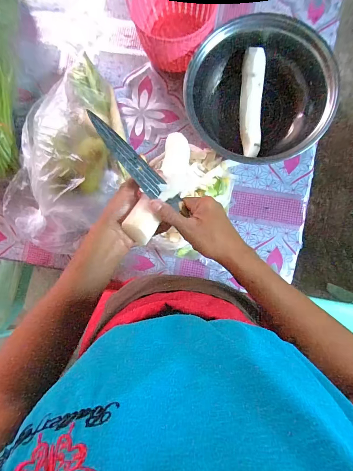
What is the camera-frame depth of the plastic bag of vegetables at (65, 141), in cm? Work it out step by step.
Edges: (113, 93), (12, 231)
True size parallel to the image plane ≈ 35.2 cm
Size in pixels = √((113 - 12)² + (231 - 93)²) = 171 px
Focal length ≈ 280 px
Distance = focal length × true size / size in pixels = 280 × 35.2 / 171 = 57.6 cm
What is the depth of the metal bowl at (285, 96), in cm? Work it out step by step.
Edges: (182, 88), (339, 88)
True size parallel to the image plane ≈ 31.5 cm
Size in pixels = 339 - 182 = 157 px
Distance = focal length × true size / size in pixels = 280 × 31.5 / 157 = 56.2 cm
